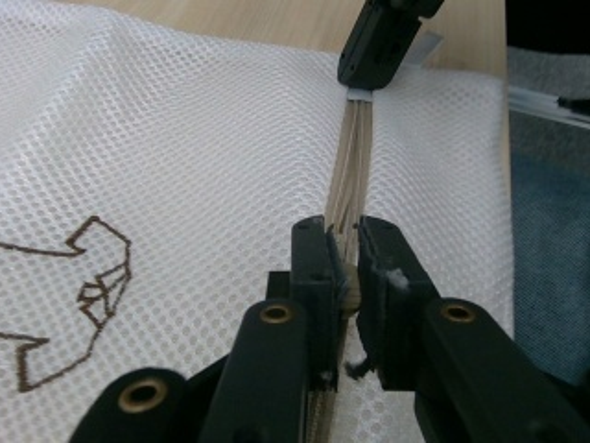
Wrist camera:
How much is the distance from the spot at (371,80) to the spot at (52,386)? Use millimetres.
183 millimetres

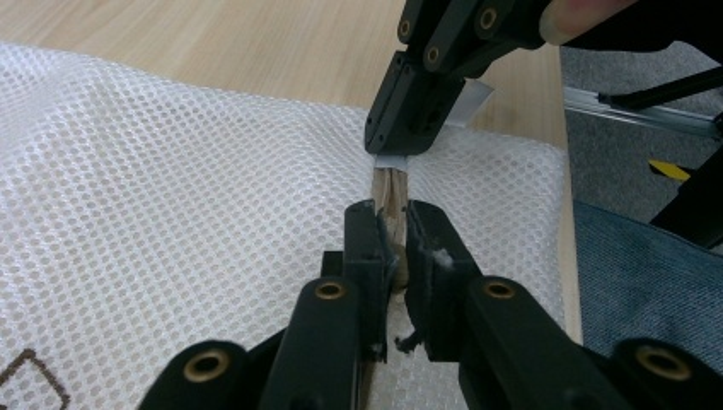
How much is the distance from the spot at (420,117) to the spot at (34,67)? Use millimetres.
182 millimetres

